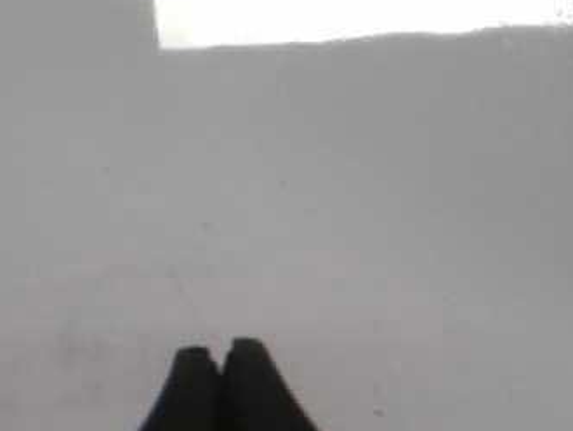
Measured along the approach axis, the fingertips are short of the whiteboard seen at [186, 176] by 155 mm.
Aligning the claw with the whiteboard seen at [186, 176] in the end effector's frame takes 11 mm to the left and 24 mm down.
